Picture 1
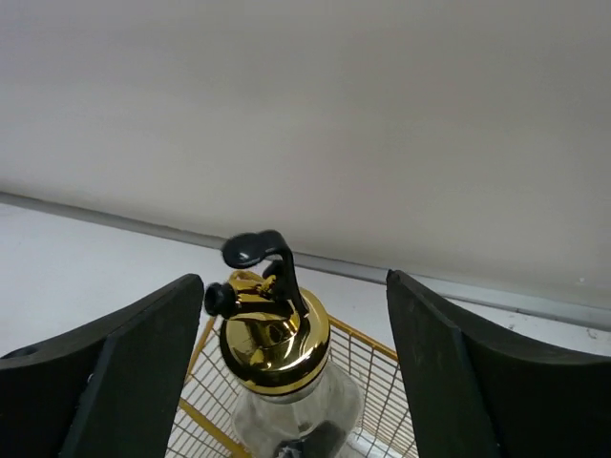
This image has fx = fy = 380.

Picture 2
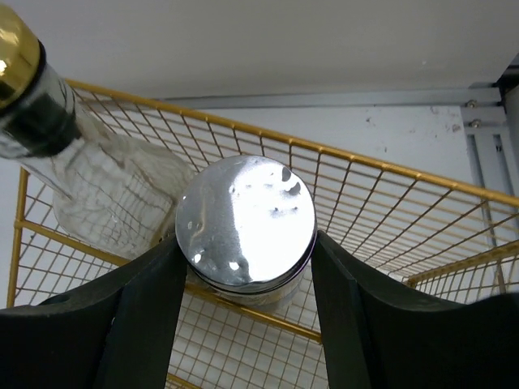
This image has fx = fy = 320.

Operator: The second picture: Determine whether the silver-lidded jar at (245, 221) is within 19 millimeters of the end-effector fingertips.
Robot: No.
